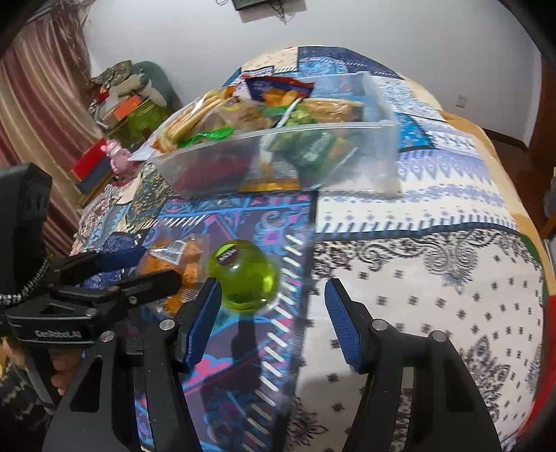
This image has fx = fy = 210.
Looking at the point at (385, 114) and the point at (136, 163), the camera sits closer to the point at (385, 114).
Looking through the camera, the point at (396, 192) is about 17cm away.
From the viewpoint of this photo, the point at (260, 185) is 21cm away.
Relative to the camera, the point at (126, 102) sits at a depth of 109cm.
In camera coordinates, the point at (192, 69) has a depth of 118cm.
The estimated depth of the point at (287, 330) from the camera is 13cm.
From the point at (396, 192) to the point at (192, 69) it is 169cm.
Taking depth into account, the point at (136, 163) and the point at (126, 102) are 78cm apart.
